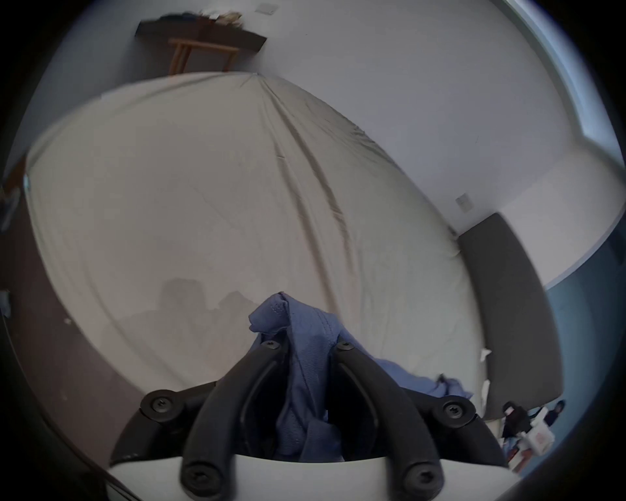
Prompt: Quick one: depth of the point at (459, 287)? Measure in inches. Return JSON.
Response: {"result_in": 28.0}

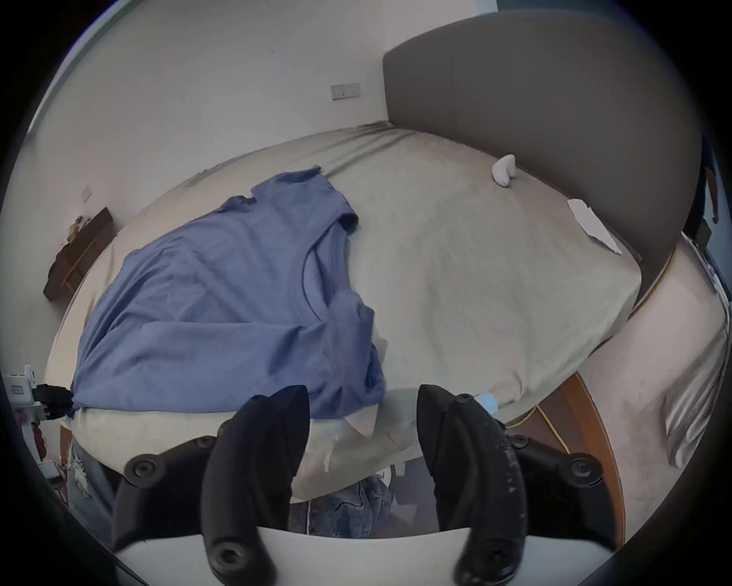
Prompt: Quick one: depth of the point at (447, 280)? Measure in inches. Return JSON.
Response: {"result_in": 7.8}

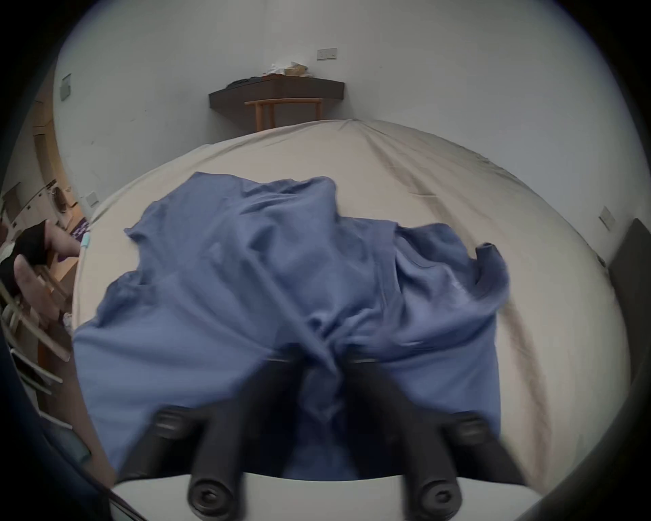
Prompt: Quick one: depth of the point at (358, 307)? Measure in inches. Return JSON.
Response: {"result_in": 4.4}

